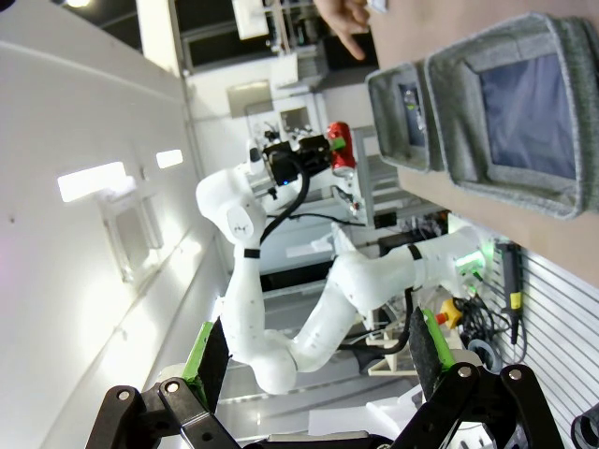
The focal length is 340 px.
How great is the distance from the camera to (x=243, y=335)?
0.771 m

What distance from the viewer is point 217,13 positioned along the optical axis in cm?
517.9

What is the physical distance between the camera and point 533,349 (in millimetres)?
646

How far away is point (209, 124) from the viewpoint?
5603mm

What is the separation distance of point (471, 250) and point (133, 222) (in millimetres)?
2804

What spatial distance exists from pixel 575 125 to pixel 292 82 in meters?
2.553

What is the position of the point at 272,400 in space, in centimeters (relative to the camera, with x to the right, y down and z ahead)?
(-31.7, 207.5, 389.4)

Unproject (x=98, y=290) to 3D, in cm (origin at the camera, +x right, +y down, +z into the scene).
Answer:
(-138.0, 39.7, 207.3)

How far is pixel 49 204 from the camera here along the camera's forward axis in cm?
169.3

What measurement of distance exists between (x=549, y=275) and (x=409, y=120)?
49.7 cm

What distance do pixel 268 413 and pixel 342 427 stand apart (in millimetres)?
3013

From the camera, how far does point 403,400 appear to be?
1.060 m

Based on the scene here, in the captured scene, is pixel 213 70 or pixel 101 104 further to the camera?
pixel 213 70

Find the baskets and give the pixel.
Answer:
[524,104]

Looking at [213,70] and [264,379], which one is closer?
[264,379]

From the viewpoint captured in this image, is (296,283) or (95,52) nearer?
(95,52)

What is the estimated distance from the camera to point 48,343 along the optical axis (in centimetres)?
143.1

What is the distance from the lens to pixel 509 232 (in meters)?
0.500
